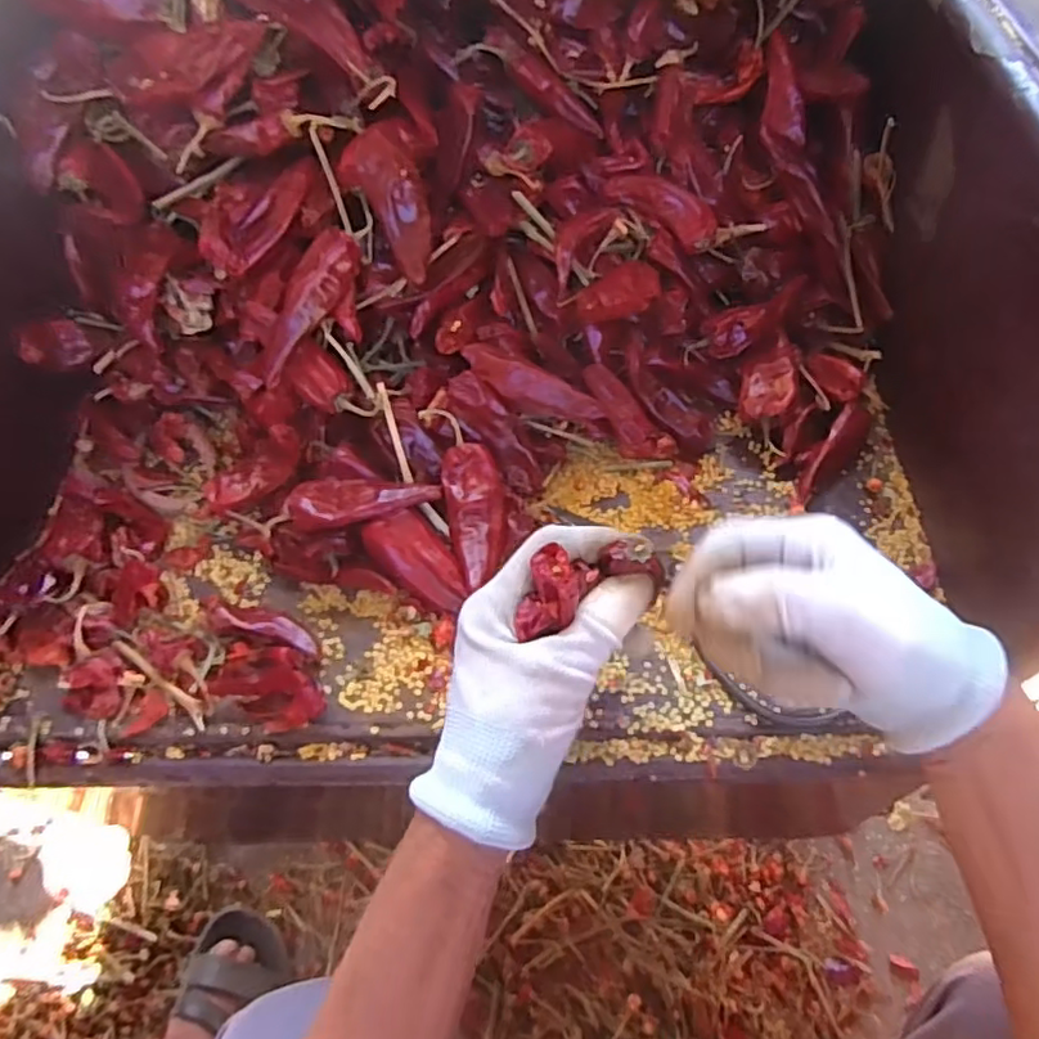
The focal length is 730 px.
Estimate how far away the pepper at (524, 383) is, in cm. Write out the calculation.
Edges: (462, 352), (595, 422)
Physical span: about 9.2 cm
Apparent span = sqrt((595 - 462)^2 + (422 - 352)^2) = 150 px
Distance from the camera = focal length * physical span / apparent span = 730 * 9.2 / 150 = 44.8 cm
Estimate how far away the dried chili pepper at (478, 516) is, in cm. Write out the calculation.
Edges: (464, 441), (486, 582)
Physical span: about 8.3 cm
Apparent span = sqrt((486 - 464)^2 + (582 - 441)^2) = 143 px
Distance from the camera = focal length * physical span / apparent span = 730 * 8.3 / 143 = 42.4 cm
